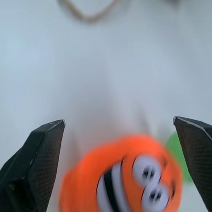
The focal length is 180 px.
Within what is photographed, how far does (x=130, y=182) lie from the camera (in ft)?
0.36

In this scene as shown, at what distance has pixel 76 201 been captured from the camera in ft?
0.38

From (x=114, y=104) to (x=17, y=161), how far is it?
112 mm

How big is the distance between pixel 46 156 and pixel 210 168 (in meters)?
0.07

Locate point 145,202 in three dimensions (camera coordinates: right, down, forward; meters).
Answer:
(0.024, 0.060, 0.108)

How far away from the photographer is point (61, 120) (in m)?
0.10

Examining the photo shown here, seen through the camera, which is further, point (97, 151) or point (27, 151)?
point (97, 151)

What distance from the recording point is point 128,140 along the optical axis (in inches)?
5.23

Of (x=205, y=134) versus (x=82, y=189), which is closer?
(x=205, y=134)

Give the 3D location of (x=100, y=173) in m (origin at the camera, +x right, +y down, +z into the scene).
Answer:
(-0.004, 0.044, 0.113)

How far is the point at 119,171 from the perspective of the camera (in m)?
0.11

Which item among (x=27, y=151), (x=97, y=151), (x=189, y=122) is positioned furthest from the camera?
(x=97, y=151)

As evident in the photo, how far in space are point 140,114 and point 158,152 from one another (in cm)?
5.1

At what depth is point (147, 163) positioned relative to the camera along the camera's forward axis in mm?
116

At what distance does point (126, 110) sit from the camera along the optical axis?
0.17 metres

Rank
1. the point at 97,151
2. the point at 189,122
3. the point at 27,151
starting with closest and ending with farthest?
the point at 27,151 < the point at 189,122 < the point at 97,151

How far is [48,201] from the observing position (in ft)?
0.25

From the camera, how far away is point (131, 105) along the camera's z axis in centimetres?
16.9

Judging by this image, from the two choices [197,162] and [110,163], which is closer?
[197,162]

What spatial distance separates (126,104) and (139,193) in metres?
0.08

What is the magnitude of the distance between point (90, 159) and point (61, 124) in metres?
0.04

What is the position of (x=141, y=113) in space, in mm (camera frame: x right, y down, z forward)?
(34, 7, 170)

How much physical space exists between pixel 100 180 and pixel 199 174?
0.192ft
